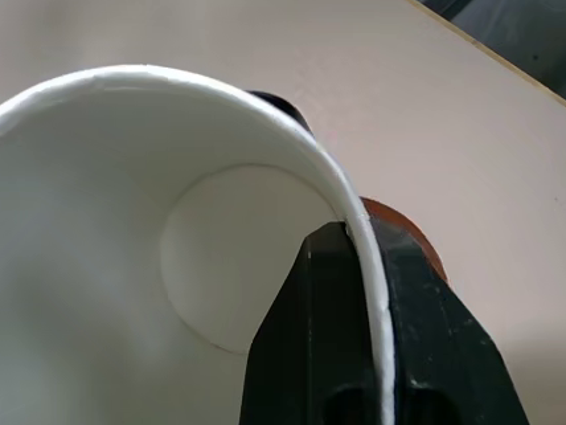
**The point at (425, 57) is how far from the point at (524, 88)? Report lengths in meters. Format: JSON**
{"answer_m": 0.053}

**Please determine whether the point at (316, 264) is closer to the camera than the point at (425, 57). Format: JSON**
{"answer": true}

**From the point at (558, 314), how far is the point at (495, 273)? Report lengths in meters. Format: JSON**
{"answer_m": 0.031}

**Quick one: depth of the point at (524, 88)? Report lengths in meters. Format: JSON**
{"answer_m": 0.255}

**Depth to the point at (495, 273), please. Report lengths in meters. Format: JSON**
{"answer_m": 0.237}

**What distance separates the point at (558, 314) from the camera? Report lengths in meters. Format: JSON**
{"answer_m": 0.225}

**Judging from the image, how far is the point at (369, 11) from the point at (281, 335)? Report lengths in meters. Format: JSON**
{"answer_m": 0.266}

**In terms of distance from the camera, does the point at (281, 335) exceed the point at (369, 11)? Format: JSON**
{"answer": false}

